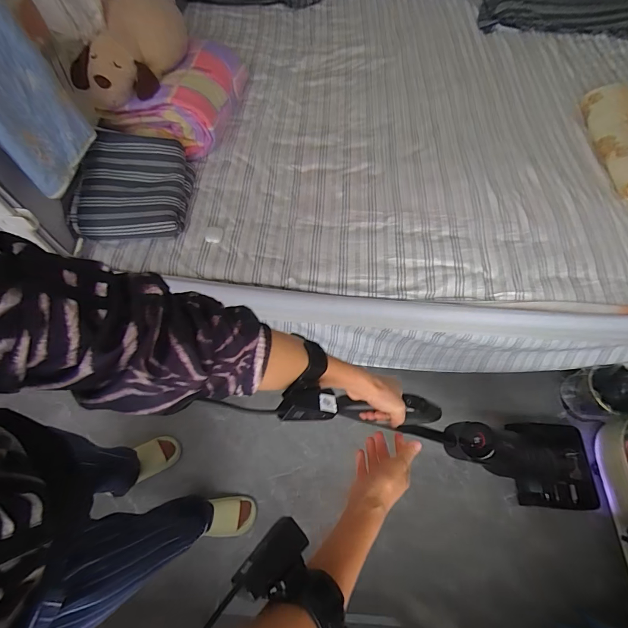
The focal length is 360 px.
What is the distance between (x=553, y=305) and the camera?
0.901 metres

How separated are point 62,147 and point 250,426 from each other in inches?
38.64

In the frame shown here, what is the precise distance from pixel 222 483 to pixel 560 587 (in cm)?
109.9

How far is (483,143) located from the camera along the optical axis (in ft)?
3.802

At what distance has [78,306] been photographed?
235mm

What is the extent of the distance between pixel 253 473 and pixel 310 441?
221 millimetres

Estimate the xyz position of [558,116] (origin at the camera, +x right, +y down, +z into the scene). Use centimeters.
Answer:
(83.5, -67.4, 121.8)

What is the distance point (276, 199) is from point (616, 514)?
1413 mm

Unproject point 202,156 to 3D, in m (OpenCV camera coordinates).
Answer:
(-0.341, -0.483, 1.090)

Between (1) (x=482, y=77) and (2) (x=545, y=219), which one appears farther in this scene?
(1) (x=482, y=77)

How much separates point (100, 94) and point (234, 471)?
1.206 metres

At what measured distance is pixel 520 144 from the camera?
1.153 meters

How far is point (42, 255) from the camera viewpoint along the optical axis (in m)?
0.230

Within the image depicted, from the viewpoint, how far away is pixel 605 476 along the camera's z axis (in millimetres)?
1166

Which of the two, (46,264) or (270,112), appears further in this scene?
(270,112)

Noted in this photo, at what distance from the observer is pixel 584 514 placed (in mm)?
1138

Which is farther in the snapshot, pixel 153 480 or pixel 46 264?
pixel 153 480

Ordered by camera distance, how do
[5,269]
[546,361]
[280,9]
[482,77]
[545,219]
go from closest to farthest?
[5,269] < [545,219] < [546,361] < [482,77] < [280,9]

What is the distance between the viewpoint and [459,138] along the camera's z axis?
1.170 metres

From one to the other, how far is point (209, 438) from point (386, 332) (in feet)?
2.461

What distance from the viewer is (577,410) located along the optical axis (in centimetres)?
120.3

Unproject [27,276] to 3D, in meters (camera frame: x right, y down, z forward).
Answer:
(-0.177, -0.023, 0.220)

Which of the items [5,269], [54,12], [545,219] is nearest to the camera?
[5,269]
